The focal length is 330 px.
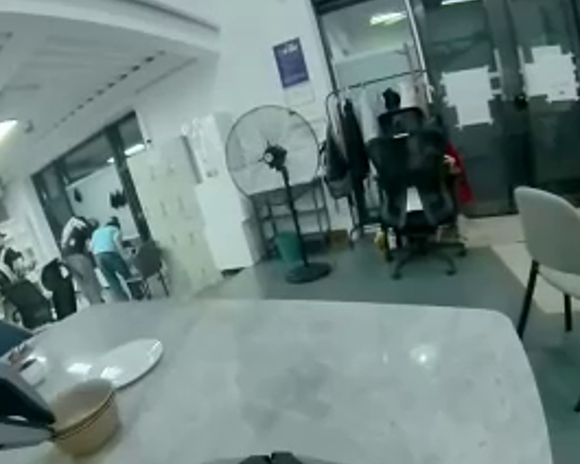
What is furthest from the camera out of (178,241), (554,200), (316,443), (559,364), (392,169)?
(178,241)

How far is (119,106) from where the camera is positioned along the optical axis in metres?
3.761

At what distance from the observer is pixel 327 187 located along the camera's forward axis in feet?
10.602

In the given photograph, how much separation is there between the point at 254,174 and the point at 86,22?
6.041 feet

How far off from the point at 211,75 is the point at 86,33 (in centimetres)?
152.8

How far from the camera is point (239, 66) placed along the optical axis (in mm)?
3299

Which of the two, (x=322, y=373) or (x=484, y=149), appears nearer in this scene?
(x=322, y=373)

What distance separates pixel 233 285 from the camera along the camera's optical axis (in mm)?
3007

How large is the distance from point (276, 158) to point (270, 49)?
138.9cm

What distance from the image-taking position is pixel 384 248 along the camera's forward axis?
2.830 metres

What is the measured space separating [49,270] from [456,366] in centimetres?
210.9

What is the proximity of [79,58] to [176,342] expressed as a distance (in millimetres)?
3350

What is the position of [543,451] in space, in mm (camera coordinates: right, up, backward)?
(219, -173, -201)

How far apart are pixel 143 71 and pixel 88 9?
1633mm

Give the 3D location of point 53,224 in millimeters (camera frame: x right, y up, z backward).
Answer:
(-3903, 257, -4812)

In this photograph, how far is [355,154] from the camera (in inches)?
120.31

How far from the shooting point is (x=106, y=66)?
314.1 centimetres

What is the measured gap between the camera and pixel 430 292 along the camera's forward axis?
197.1 centimetres

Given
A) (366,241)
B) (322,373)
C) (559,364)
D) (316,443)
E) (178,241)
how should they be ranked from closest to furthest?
(316,443) → (322,373) → (559,364) → (366,241) → (178,241)

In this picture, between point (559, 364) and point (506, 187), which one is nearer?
point (559, 364)

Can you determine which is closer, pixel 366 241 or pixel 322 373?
pixel 322 373

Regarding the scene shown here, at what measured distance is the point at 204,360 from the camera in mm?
480

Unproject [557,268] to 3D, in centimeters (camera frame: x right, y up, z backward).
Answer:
(85.7, -8.3, -90.7)
